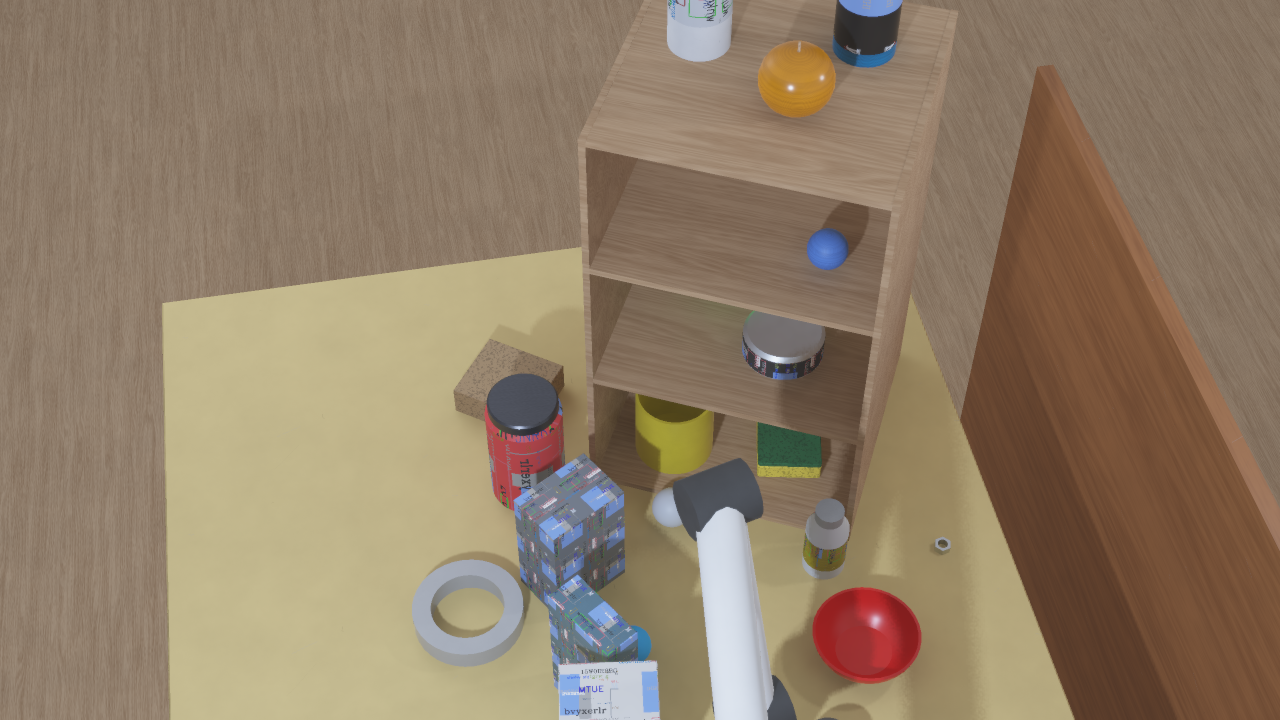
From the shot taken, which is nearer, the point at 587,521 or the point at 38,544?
the point at 587,521

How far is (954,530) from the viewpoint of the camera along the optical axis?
1932 mm

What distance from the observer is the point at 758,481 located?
1.966m

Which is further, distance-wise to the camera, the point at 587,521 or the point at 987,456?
the point at 987,456

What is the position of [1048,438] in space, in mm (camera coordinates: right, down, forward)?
(520, 100, 2279)

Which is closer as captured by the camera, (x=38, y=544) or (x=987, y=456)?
(x=987, y=456)

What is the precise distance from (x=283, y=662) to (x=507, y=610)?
23.4cm

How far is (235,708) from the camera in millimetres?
1793

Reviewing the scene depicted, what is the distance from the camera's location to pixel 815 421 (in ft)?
5.937

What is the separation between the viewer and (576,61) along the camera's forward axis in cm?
366.2

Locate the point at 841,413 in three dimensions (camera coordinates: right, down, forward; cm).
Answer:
(20.4, 5.4, 181.6)

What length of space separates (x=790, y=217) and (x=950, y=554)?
1.379 feet

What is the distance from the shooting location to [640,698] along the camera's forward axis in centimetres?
160.0

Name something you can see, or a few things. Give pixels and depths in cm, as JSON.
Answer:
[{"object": "box", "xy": [571, 529], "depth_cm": 176.1}, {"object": "bowl", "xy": [866, 635], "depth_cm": 184.3}]

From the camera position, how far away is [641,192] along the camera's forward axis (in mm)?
1787

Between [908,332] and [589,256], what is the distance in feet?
1.810

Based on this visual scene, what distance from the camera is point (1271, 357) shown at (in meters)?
3.147

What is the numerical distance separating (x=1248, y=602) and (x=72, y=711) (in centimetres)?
175.0
